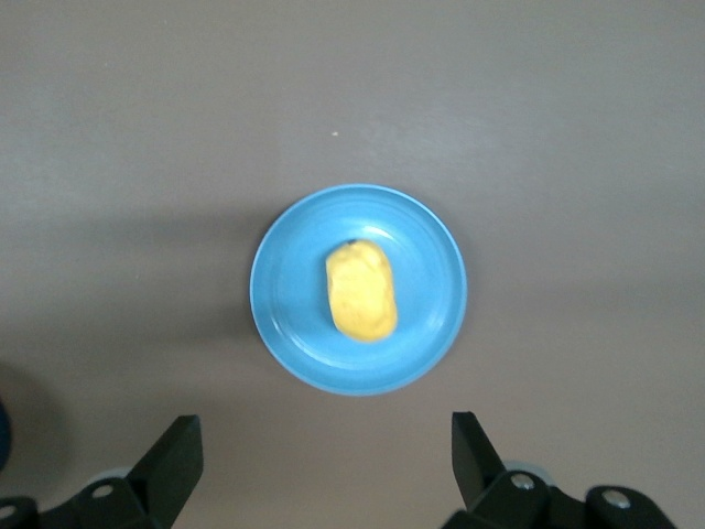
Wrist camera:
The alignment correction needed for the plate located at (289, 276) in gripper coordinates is 49 mm left and 23 mm up.
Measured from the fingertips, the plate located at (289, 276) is 247 mm away.
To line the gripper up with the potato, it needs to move 19 mm right.
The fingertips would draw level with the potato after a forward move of 201 mm.
